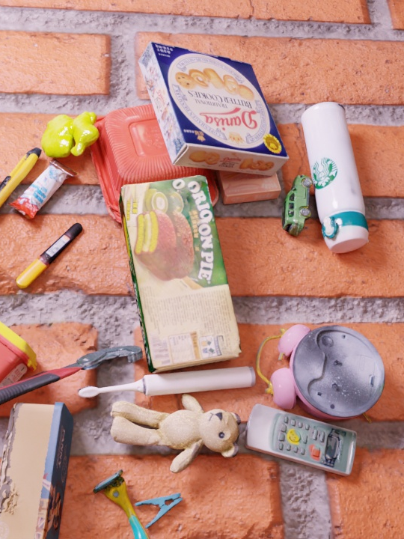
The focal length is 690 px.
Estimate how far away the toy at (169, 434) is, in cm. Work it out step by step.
Endpoints: (110, 434), (239, 421)
Real size ≈ 15.5 cm
Size in the image = sqrt((239 - 110)^2 + (434 - 421)^2) = 130 px
Depth = focal length * real size / size in the image = 690 * 15.5 / 130 = 82.3 cm
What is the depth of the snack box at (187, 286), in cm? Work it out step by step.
Endpoints: (162, 181), (196, 366)
Real size ≈ 24.1 cm
Size in the image = sqrt((196 - 162)^2 + (366 - 181)^2) = 188 px
Depth = focal length * real size / size in the image = 690 * 24.1 / 188 = 88.5 cm
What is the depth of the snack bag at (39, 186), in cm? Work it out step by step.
Endpoints: (65, 166), (20, 213)
Real size ≈ 9.0 cm
Size in the image = sqrt((65 - 20)^2 + (213 - 166)^2) = 65 px
Depth = focal length * real size / size in the image = 690 * 9.0 / 65 = 95.5 cm
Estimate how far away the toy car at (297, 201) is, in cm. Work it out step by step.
Endpoints: (301, 174), (294, 236)
Real size ≈ 8.8 cm
Size in the image = sqrt((301 - 294)^2 + (236 - 174)^2) = 62 px
Depth = focal length * real size / size in the image = 690 * 8.8 / 62 = 97.9 cm
